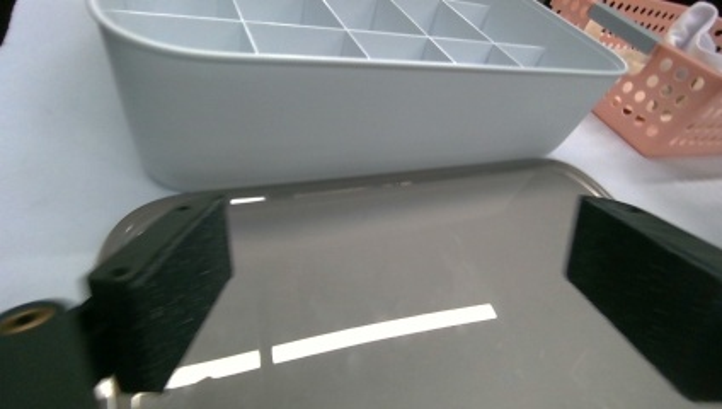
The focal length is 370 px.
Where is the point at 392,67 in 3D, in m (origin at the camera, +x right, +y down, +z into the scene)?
(0.014, -0.061, 0.164)

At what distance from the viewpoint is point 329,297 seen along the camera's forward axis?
0.16 m

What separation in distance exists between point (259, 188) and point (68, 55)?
16.1 cm

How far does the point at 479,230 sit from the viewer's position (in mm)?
214

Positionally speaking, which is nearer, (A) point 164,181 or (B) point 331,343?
(B) point 331,343

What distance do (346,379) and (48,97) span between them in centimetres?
21.7

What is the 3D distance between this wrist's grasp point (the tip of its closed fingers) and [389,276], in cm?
7.4

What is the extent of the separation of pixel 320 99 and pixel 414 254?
0.09 meters

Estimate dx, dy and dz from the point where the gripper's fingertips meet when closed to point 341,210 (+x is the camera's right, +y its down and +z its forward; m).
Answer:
(-0.020, 0.001, 0.086)

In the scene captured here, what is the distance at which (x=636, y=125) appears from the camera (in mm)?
345

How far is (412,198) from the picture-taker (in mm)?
218

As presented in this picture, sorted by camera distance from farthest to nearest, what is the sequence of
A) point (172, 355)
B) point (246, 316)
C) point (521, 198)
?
point (521, 198)
point (246, 316)
point (172, 355)

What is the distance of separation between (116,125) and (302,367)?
0.17 metres

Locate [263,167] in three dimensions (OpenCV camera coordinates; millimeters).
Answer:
(-49, -18, 184)

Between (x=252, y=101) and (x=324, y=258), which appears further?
(x=324, y=258)

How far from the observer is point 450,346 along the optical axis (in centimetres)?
16.0

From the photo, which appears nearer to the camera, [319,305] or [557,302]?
[319,305]

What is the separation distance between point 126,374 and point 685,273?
0.10m

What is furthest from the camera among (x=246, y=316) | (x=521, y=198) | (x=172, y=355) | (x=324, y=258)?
(x=521, y=198)

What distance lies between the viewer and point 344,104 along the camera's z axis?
0.562ft

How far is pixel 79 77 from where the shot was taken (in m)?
0.22

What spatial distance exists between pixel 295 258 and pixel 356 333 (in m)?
0.04

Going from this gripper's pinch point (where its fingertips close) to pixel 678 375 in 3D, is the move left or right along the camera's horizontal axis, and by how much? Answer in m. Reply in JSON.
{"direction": "right", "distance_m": 0.048}

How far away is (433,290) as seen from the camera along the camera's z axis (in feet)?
0.58

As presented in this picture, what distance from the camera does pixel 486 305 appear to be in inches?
7.08

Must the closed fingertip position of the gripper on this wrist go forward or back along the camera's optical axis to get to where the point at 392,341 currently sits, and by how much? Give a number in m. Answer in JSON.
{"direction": "forward", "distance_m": 0.044}

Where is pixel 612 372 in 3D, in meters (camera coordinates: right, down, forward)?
(0.118, 0.079, 0.172)
